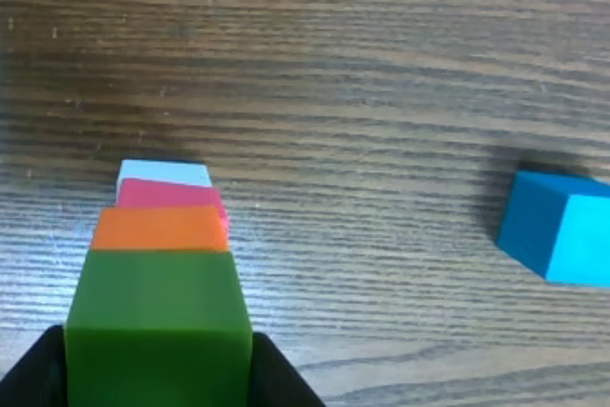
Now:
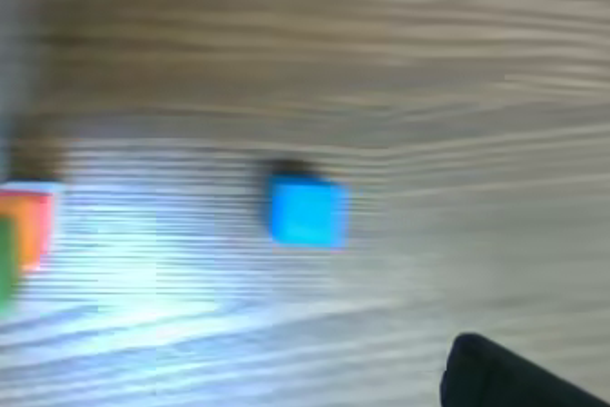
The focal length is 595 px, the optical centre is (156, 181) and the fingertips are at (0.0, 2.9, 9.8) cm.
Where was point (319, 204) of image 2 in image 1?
out of view
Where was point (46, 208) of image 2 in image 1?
[213, 200]
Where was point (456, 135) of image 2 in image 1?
out of view
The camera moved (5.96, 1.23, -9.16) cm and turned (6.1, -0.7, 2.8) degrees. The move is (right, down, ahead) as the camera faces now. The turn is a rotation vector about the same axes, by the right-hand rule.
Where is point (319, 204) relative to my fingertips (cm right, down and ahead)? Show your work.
Same point in image 1: out of view, so can't triangulate
Estimated depth ≈ 24.1 cm
Right of the camera = (x - centre x) * depth / focal length = (319 - 156) * 24.1 / 595 = 6.6 cm
Down from the camera = (y - centre y) * depth / focal length = (204 - 181) * 24.1 / 595 = 0.9 cm
From the fingertips = (right, down, depth) - fingertips = (6.6, 0.9, 24.1) - (0.0, 2.9, 9.8) = (6.6, -2.0, 14.3) cm
If I closed now, would that point be between the fingertips? no
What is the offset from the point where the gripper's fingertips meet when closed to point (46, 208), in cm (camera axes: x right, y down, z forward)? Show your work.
Same point in image 1: (213, 200)
Lens distortion: small
Corrected for the turn = (213, 200) rotated by (-6.1, 0.7, -2.8) degrees = (223, 261)
Disparity in x = 223 - 46 = 177 px
Pixels from centre = 223 - 156 = 67 px
Depth = (focal length * move right - pixels from centre * move ahead) / disparity = (595 * 5.96 - 67 * (-9.16)) / 177 = (3546.2 - (-613.72)) / 177 = 4159.92 / 177 = 23.5 cm
Right of the camera = (x - centre x) * depth / focal length = (46 - 156) * 23.5 / 595 = -4.3 cm
Down from the camera = (y - centre y) * depth / focal length = (208 - 181) * 23.5 / 595 = 1.1 cm
From the fingertips = (right, down, depth) - fingertips = (-4.3, 1.1, 23.5) - (0.0, 2.9, 9.8) = (-4.3, -1.8, 13.7) cm
If I closed now, would that point be between the fingertips? no
